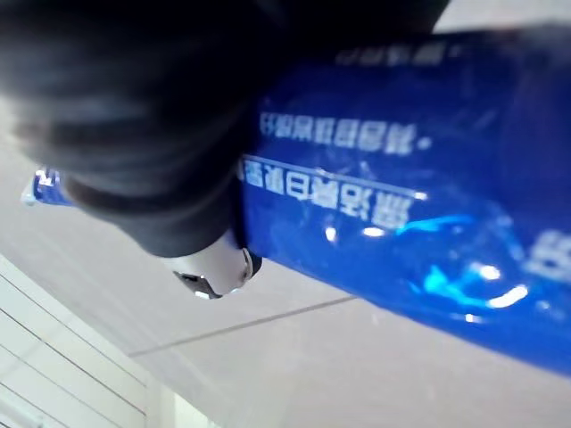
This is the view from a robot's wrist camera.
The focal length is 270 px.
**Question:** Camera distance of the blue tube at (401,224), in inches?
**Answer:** 2.1 in, roughly.

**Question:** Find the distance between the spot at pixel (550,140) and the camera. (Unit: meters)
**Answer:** Its depth is about 0.038 m.

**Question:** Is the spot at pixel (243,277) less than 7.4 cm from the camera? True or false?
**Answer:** false

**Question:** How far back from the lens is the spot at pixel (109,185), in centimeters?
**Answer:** Maybe 6.0 cm.

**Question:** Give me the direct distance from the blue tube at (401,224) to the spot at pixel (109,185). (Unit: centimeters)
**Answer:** They're about 6.2 cm apart.

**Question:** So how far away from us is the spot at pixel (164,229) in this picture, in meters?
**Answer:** Estimated at 0.070 m.

